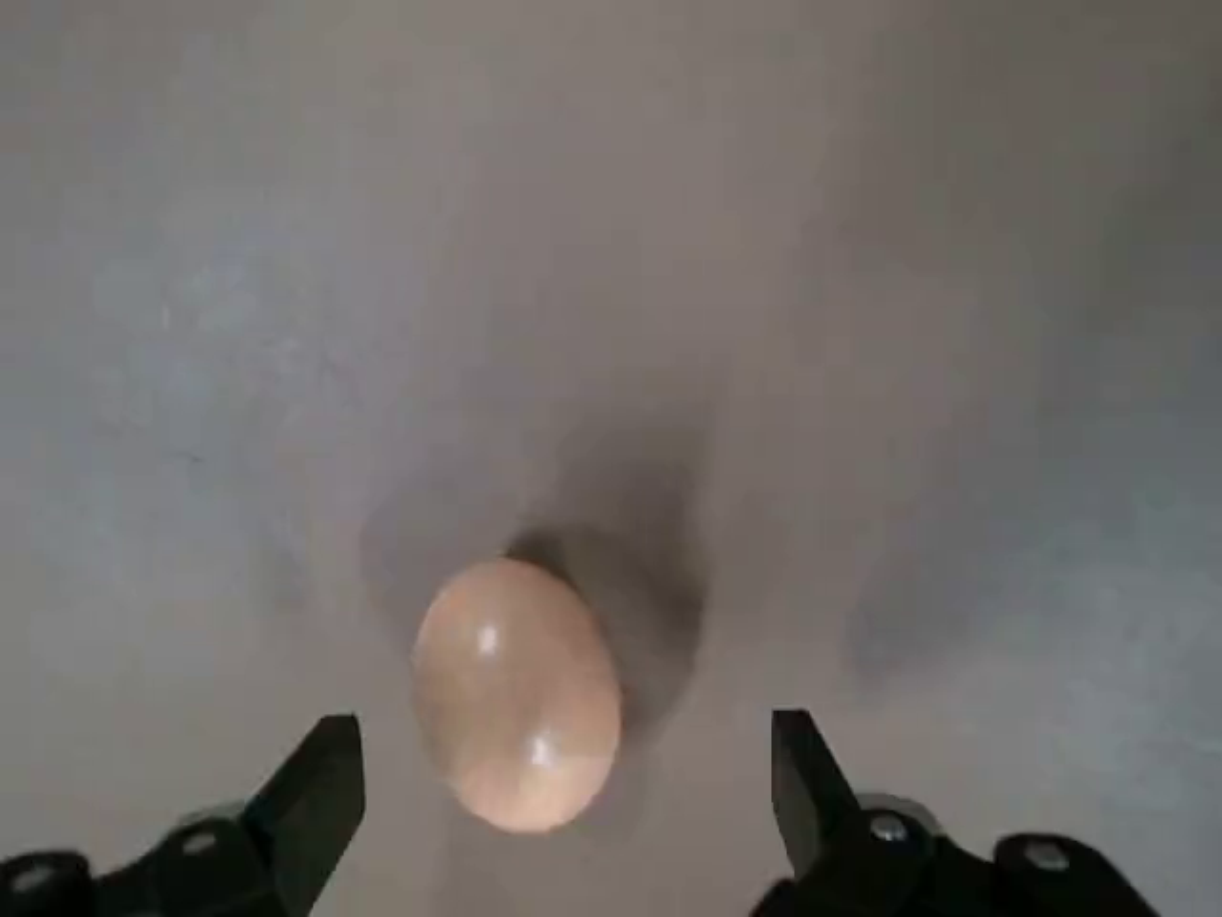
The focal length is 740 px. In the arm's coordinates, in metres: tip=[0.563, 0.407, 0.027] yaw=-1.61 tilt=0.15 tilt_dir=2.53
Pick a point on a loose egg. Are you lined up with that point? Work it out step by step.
Loose egg: at (516, 692)
Going straight down, the gripper lands at: (573, 720)
Error right in the image ≈ -0.010 m
Error up in the image ≈ 0.012 m
Image right, in the arm's axes = (cos(yaw), sin(yaw)) = (cos(-1.61), sin(-1.61)) = (-0.039, -0.999)
Image up, in the arm's axes = (-sin(yaw), cos(yaw)) = (0.999, -0.039)
Move = error right × image right + error up × image up = -0.010 × (-0.039, -0.999) + 0.012 × (0.999, -0.039) = (0.012, 0.010) m
New position = tip + move = (0.563, 0.407) + (0.012, 0.010) = (0.575, 0.417) m
Distance to move = √(0.012² + 0.010²) = 0.016 m
Lined up (within 0.02 m)? 0.016 < 0.02, so yes
